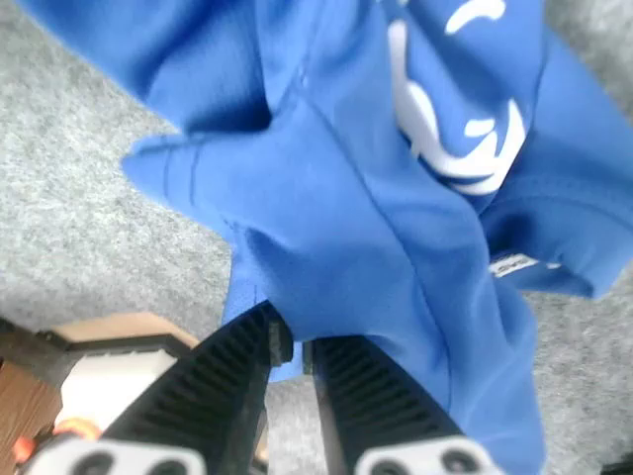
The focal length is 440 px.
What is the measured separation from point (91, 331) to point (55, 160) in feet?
0.32

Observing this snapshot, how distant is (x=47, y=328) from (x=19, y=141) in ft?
0.34

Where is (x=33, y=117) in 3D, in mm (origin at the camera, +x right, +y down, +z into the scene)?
(-102, -42, 155)

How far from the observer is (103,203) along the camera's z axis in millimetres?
173

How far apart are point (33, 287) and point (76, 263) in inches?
1.20

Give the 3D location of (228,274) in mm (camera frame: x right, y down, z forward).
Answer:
(-41, 15, 187)

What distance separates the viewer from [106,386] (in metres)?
0.21

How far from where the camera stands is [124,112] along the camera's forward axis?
15.0cm

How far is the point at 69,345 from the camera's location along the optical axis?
0.23 m

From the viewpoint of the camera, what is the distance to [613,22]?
4.58 inches

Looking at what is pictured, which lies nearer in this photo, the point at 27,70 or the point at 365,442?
the point at 365,442

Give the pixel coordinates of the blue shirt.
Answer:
[396,198]

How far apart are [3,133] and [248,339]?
0.12 m

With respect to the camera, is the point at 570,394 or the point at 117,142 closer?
the point at 117,142

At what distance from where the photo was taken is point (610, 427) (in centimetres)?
21.1

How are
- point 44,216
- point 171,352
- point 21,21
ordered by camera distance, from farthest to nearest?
point 171,352 → point 44,216 → point 21,21

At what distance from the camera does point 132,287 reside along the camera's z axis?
199 millimetres

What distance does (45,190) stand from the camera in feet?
0.56
